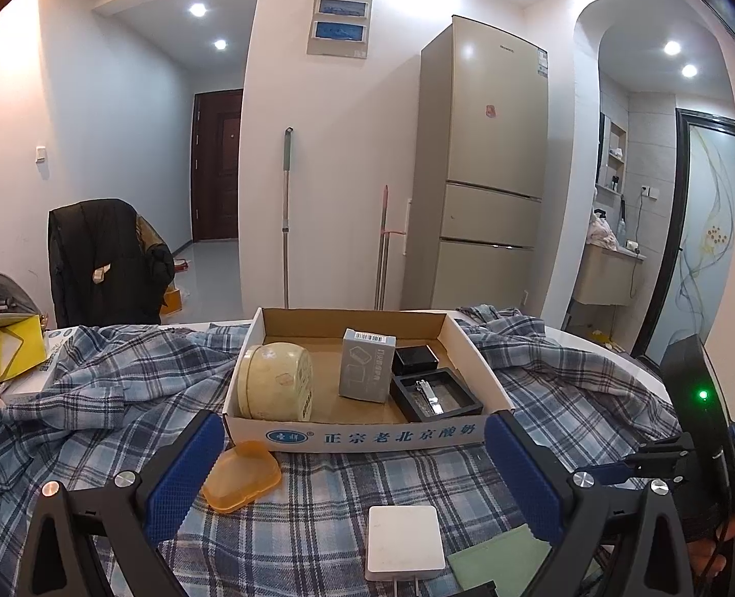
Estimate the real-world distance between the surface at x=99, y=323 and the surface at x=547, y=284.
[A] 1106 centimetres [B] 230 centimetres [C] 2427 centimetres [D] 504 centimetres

B

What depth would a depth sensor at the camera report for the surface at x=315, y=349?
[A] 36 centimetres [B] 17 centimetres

A

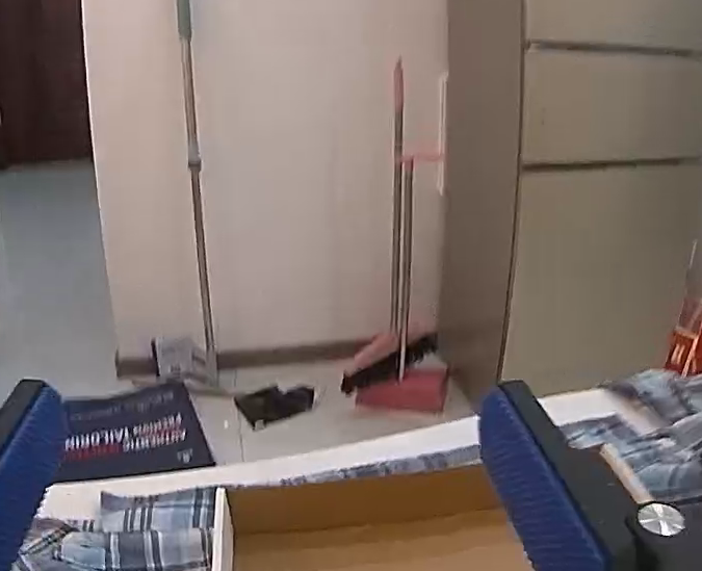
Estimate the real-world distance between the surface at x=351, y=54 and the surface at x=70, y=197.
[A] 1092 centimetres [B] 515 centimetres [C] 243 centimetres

C

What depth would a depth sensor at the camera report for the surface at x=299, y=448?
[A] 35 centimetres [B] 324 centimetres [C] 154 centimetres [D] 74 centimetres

C

